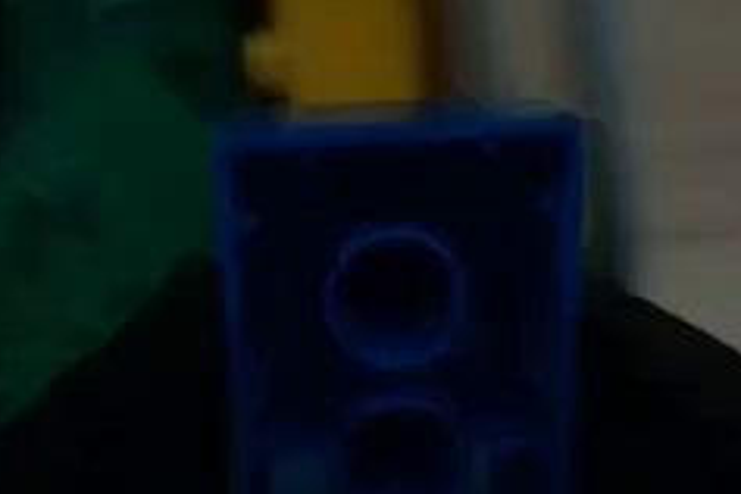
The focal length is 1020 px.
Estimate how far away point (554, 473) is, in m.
0.090
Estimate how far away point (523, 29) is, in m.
0.183
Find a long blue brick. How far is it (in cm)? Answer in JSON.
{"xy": [401, 389], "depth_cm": 8.7}
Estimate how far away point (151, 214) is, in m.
0.145
